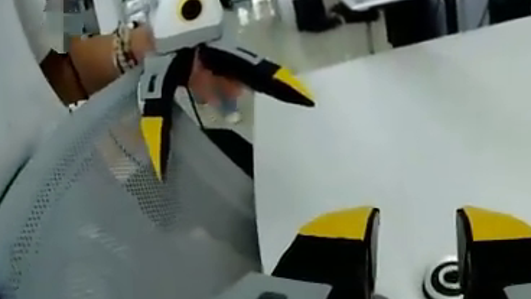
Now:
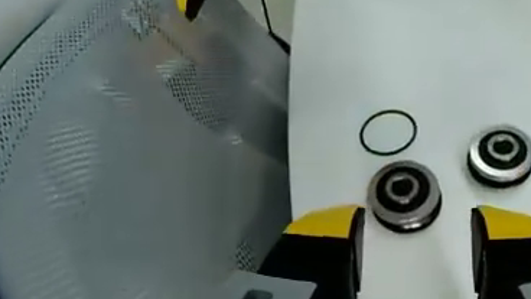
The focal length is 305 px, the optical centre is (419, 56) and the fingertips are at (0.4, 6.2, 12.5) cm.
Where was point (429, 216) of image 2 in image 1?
out of view
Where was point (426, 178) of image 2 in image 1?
out of view
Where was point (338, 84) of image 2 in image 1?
[306, 201]
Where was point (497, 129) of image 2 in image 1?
[445, 261]
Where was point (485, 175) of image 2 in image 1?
out of view
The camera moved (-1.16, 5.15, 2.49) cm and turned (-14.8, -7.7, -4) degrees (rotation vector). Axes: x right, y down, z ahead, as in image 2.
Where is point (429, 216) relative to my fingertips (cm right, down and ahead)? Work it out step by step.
In image 1: out of view, so can't triangulate
Depth by eye ≈ 15.4 cm
Right of the camera ≈ 0.6 cm
Down from the camera ≈ 9.0 cm
From the fingertips = (right, down, depth) − fingertips = (0.6, 9.0, 15.4) − (0.4, 6.2, 12.5) = (0.2, 2.8, 2.9) cm
If I closed now, would that point be between the fingertips? no
